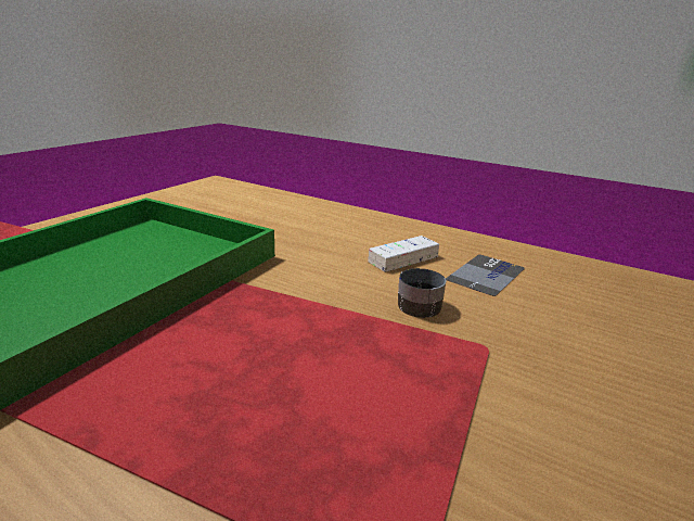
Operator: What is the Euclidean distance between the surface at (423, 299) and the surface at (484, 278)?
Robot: Around 4.5 inches
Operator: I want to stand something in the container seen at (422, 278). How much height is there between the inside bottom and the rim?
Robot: Around 0.9 inches
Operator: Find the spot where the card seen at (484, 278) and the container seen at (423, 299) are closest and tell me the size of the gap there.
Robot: Around 1.8 inches
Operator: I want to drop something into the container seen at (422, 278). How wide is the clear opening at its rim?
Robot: Around 1.5 inches
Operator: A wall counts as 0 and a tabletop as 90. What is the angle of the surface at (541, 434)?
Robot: Around 90 deg
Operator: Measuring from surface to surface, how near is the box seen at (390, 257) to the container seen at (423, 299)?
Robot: Around 2.1 inches
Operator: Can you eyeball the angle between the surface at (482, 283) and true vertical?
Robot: Around 90 deg
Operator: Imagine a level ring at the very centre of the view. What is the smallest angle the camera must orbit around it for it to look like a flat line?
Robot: Around 25 deg
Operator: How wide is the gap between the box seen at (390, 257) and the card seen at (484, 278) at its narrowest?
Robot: Around 1.3 inches
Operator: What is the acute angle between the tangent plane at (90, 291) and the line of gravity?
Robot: Around 90 deg
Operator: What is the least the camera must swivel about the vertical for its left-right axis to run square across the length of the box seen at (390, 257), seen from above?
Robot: Around 55 deg
